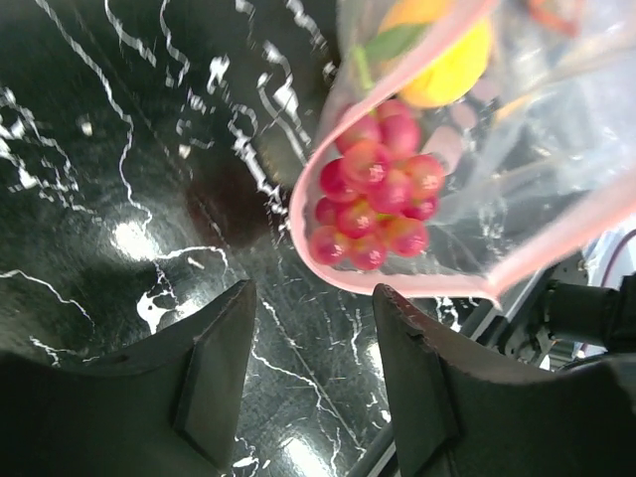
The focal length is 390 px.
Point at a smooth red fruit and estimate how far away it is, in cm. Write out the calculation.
Location: (336, 189)
Edges: (326, 164), (344, 201)
Size in pixels = sqrt((344 - 326)^2 + (201 - 164)^2) = 41 px
Actual size ≈ 1.7 cm
Depth = focal length * actual size / size in pixels = 390 * 1.7 / 41 = 16.2 cm
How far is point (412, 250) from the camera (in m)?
0.167
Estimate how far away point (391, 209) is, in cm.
15.5
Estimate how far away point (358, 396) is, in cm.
29.7
